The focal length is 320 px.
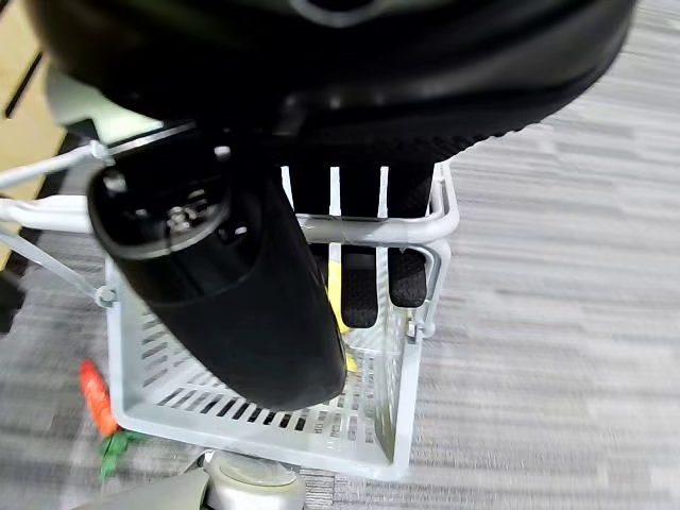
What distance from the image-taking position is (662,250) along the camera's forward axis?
741mm

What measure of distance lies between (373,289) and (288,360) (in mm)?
52

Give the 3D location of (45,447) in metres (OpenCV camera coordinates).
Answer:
(-0.516, 0.321, 0.551)

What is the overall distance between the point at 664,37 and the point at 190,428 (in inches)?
65.67

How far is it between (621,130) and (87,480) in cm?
144.2

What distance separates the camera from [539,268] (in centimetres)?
71.3

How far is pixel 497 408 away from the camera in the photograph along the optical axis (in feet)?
1.98

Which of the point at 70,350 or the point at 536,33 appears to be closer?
the point at 536,33

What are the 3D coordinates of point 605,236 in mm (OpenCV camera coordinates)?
(620, -66, 749)

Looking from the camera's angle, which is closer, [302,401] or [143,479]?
[302,401]

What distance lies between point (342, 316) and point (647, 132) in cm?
118.9

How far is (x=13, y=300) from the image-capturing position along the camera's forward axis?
1.989 ft

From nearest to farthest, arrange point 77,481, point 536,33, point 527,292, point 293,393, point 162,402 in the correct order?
point 536,33, point 293,393, point 162,402, point 77,481, point 527,292

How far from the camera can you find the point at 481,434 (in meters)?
0.59

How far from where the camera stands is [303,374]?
0.09 m

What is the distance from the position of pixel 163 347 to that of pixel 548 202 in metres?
0.86

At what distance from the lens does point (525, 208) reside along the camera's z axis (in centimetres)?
77.0

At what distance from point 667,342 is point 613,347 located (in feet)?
0.41

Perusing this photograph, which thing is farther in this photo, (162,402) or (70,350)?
(70,350)

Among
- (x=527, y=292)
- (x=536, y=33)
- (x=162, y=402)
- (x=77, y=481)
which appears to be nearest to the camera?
(x=536, y=33)

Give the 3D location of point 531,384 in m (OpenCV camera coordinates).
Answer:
(0.372, 0.232, 0.621)

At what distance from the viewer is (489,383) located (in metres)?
0.62

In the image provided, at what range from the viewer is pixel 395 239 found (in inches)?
4.38
